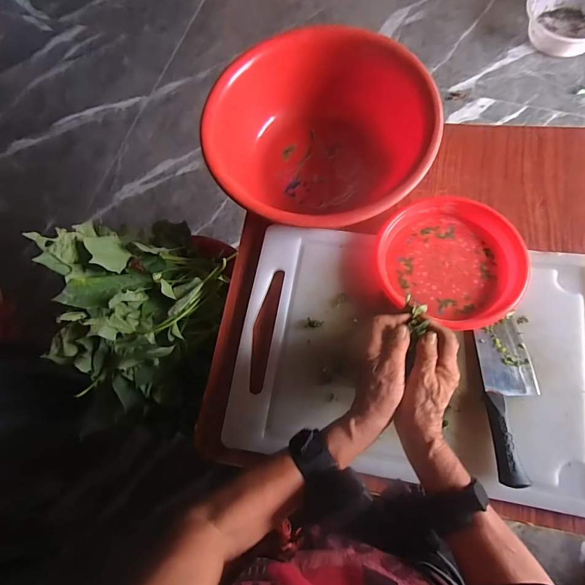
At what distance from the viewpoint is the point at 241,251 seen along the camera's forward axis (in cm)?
55.9

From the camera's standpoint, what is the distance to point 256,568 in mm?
292

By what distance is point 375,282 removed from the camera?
1.651 feet

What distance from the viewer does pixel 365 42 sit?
549mm

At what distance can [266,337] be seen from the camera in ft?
1.670

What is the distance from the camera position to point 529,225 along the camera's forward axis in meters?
0.525

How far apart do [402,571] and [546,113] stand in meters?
1.310

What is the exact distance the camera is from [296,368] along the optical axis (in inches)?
19.26

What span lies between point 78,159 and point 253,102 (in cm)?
79.6

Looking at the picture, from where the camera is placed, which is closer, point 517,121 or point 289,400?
point 289,400

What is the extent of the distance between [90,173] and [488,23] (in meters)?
1.375

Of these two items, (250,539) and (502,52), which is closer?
(250,539)

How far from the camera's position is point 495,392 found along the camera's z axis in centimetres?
43.8

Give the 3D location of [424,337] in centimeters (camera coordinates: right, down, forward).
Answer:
(14.3, 5.1, 38.3)

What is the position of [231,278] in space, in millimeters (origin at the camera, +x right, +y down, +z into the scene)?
(-93, -19, 552)

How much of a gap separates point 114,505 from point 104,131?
3.744ft

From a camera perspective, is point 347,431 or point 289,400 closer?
point 347,431

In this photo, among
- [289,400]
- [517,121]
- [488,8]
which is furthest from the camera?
[488,8]

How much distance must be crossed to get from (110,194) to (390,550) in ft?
3.747

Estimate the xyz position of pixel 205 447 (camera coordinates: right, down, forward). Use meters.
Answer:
(-0.113, 0.203, 0.460)

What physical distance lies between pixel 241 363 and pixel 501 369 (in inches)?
13.51

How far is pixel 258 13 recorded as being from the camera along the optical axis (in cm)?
137.5

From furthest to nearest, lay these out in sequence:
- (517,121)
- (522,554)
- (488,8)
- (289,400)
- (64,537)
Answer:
(488,8) → (517,121) → (64,537) → (289,400) → (522,554)
